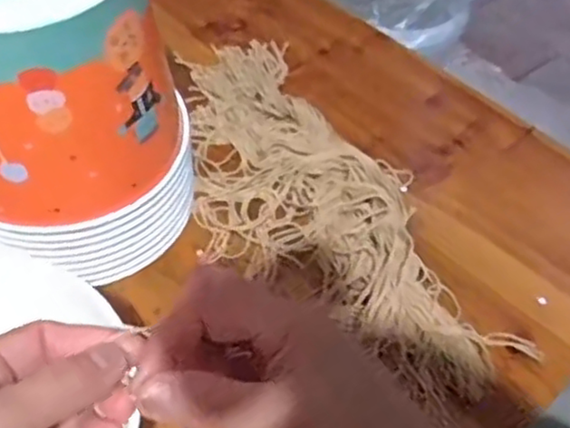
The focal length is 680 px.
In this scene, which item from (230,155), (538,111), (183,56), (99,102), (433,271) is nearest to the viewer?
(99,102)

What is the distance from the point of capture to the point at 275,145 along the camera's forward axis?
531 mm

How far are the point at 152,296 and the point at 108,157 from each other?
113 millimetres

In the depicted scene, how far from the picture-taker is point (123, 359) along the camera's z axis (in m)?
0.268

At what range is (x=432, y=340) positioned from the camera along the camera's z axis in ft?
1.428

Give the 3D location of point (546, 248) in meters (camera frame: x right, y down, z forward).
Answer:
(0.194, 0.025, 0.503)

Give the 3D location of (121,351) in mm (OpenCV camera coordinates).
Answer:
(-65, 55, 270)

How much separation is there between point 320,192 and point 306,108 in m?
0.085

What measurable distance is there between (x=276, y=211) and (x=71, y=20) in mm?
222

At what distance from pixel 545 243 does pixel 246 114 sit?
0.255 m

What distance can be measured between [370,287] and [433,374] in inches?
2.62

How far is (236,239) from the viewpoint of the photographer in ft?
1.589

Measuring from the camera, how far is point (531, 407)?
0.419 metres

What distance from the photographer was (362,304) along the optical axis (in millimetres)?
444

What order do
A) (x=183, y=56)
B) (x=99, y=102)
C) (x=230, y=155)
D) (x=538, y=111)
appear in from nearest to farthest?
(x=99, y=102), (x=230, y=155), (x=183, y=56), (x=538, y=111)

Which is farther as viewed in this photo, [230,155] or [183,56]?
[183,56]

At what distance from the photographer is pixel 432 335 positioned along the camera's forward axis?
0.438 metres

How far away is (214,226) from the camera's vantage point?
491 millimetres

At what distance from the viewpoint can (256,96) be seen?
22.36 inches

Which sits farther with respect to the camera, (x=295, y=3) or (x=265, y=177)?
(x=295, y=3)

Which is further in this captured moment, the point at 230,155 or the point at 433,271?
the point at 230,155

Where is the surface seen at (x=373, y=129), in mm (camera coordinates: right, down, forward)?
(75, -71, 569)

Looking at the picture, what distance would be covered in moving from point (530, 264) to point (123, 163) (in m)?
0.297
